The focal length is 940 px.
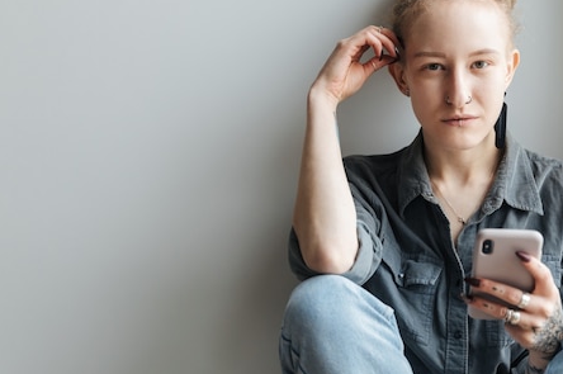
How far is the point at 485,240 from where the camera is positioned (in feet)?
3.86

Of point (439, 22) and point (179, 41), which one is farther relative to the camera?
point (179, 41)

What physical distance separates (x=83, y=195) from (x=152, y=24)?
1.05 feet

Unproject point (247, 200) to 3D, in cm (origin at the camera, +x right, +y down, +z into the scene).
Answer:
(-6, 2, 162)

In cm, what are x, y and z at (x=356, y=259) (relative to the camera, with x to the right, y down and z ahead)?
(11, 10, 131)

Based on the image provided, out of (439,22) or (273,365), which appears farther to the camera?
(273,365)

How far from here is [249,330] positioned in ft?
5.40

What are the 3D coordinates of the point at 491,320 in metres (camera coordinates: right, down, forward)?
(0.29, 0.19, 1.32)

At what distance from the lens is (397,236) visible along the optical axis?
56.5 inches

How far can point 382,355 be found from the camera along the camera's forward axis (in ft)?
3.90

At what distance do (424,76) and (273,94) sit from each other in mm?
332

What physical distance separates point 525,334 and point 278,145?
1.88ft

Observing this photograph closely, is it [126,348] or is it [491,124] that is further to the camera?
[126,348]

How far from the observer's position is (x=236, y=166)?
161 centimetres

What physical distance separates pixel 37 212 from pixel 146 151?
0.22 metres

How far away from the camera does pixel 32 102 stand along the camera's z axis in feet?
5.40

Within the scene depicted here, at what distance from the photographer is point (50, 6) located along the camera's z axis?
1623mm

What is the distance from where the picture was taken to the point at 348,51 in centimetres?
141

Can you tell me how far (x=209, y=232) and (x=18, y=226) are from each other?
34 cm

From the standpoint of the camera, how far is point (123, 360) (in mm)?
1672

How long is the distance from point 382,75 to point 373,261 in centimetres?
34
